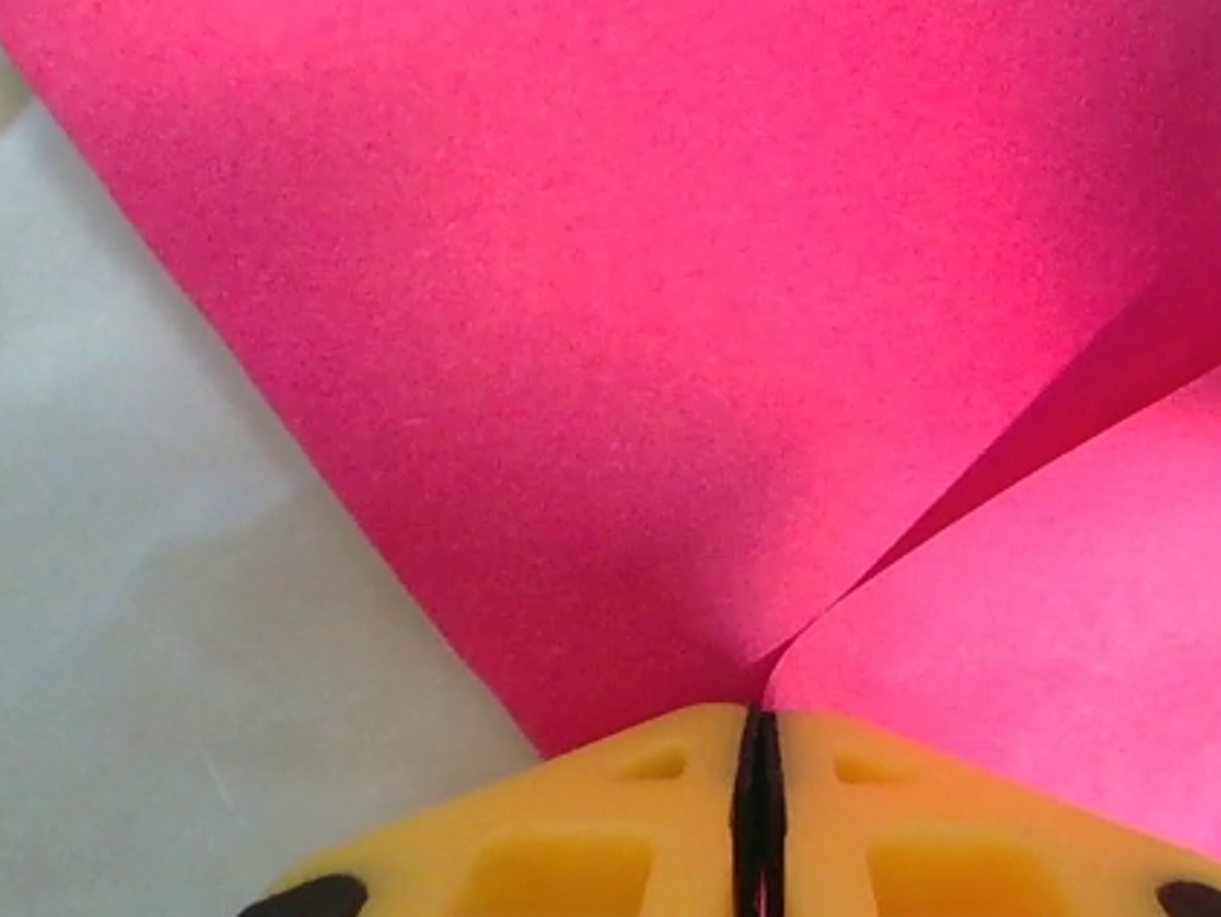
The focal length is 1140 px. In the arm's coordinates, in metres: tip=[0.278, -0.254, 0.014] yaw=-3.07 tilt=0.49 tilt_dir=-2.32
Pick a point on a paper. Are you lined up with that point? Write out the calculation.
Paper: pixel (716, 163)
Spot straight below the gripper: (758, 757)
Offset right in the picture: about -0.005 m
Offset up in the picture: about 0.048 m
Picture right, in the arm's axes = (cos(yaw), sin(yaw)) = (cos(-3.07), sin(-3.07)) = (-0.997, -0.072)
Picture up, in the arm's axes = (-sin(yaw), cos(yaw)) = (0.072, -0.997)
Move = offset right * picture right + offset up * picture up = -0.005 * (-0.997, -0.072) + 0.048 * (0.072, -0.997) = (0.008, -0.047) m
Target = tip + move = (0.278, -0.254) + (0.008, -0.047) = (0.286, -0.301) m
Distance to move = sqrt(0.008^2 + (-0.047)^2) = 0.048 m
Lined up (within 0.02 m)? 0.048 >= 0.02, so no
